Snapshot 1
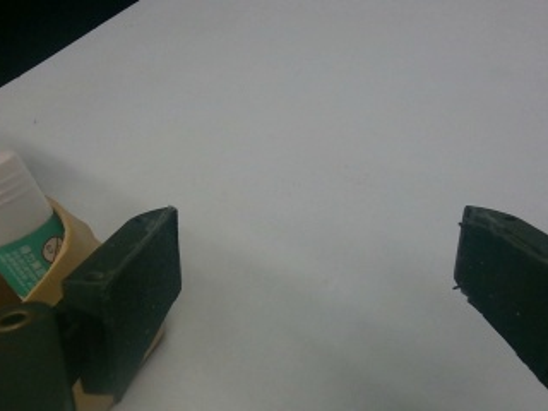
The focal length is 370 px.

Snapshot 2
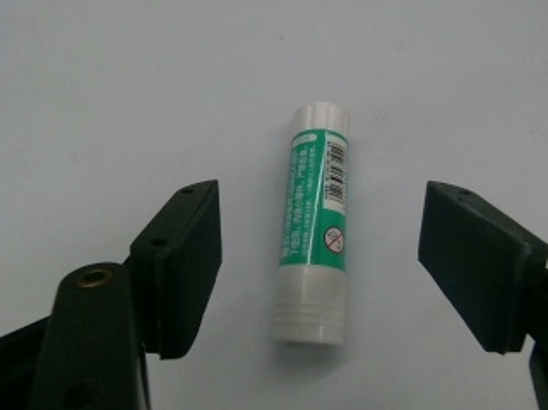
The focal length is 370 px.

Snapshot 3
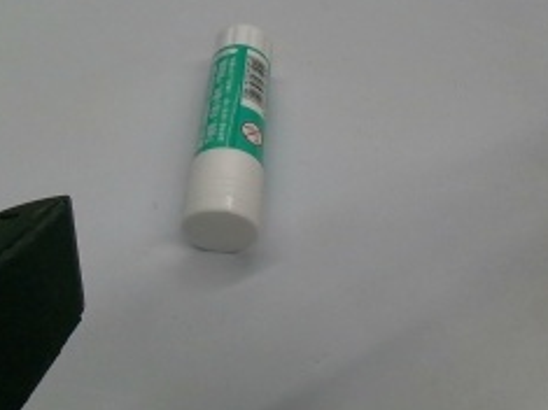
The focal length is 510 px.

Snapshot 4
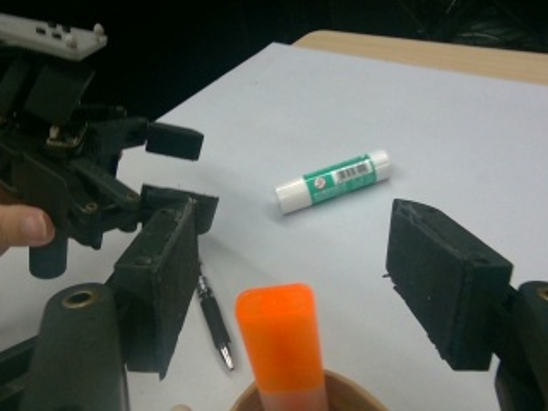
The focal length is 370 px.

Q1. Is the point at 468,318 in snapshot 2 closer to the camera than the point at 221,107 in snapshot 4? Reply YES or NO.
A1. YES.

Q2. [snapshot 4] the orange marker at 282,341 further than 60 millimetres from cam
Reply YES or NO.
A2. YES.

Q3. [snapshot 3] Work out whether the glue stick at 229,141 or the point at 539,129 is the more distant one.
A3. The point at 539,129.

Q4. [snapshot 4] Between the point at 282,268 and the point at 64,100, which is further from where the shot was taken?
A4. The point at 282,268.

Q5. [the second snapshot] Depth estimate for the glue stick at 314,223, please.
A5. 134 millimetres.

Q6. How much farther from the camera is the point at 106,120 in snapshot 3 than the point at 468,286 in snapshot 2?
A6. 119 millimetres.

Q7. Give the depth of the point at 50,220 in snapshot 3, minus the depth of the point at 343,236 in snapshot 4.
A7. -202 millimetres.

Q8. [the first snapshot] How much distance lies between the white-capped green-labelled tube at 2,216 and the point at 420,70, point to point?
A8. 263 millimetres.

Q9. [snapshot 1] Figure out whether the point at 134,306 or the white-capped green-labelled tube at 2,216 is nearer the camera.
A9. The point at 134,306.

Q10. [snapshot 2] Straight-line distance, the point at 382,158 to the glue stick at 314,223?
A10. 59 millimetres.

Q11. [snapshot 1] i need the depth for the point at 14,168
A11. 126 millimetres.

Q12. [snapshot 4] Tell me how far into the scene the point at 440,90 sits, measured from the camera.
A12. 387 millimetres.

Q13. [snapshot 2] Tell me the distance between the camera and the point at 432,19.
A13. 203 millimetres.

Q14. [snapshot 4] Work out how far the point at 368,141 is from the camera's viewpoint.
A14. 356 millimetres.

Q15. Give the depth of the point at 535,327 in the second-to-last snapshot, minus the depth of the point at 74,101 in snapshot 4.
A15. -28 millimetres.

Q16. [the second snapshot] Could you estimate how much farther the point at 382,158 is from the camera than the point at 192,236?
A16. 89 millimetres.

